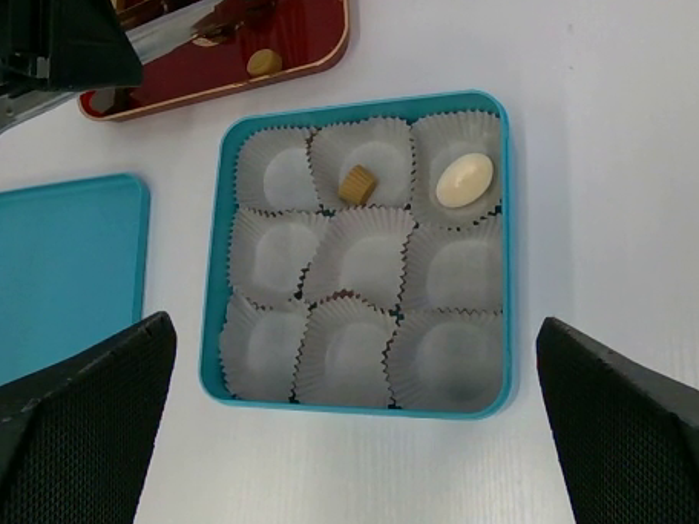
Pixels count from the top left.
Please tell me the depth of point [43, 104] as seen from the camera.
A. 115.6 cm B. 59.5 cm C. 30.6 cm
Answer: C. 30.6 cm
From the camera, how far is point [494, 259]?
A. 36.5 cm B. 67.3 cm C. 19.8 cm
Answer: A. 36.5 cm
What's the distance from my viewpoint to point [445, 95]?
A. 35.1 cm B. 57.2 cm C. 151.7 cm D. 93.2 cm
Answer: A. 35.1 cm
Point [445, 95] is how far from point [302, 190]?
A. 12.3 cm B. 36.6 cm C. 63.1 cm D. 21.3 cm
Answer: A. 12.3 cm
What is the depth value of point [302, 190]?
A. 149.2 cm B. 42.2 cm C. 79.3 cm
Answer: B. 42.2 cm
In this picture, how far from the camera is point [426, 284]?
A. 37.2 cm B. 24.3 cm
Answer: A. 37.2 cm
